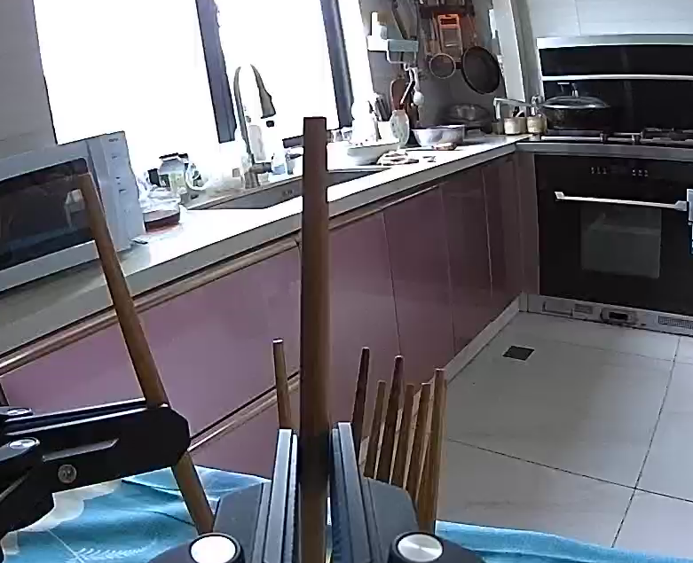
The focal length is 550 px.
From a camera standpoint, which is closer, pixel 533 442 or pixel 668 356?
pixel 533 442

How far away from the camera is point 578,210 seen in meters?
2.150

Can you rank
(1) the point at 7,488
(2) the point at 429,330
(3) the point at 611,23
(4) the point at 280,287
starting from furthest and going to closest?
(3) the point at 611,23 → (2) the point at 429,330 → (4) the point at 280,287 → (1) the point at 7,488

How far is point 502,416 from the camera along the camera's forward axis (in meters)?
1.719

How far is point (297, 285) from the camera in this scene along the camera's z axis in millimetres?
1248

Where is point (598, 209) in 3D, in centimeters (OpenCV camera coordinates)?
(105.3, -30.8, 209.3)

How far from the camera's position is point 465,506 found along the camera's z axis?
1347 mm

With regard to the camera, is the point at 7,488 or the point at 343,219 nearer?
the point at 7,488

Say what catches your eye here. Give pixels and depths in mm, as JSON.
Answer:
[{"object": "microwave", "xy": [31, 222], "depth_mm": 910}]

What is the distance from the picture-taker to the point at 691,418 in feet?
4.930

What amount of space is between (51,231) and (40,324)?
0.794 ft

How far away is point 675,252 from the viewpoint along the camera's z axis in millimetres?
1927

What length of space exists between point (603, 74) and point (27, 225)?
2.409 metres

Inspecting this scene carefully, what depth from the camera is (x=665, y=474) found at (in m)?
1.304

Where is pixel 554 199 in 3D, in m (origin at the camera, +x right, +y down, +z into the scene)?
(0.890, -0.355, 2.203)

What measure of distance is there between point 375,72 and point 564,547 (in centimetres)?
228.0

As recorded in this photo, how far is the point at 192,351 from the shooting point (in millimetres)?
1024

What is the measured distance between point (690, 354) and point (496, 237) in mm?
949
